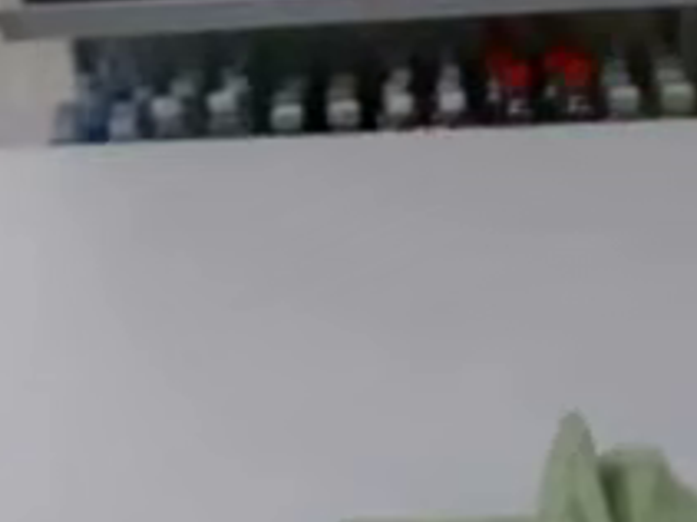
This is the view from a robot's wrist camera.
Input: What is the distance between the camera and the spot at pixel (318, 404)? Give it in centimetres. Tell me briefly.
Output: 36.0 cm, roughly.
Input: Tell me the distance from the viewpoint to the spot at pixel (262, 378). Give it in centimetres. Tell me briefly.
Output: Looks like 37.9 cm.
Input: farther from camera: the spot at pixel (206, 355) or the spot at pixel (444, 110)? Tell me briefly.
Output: It would be the spot at pixel (444, 110).
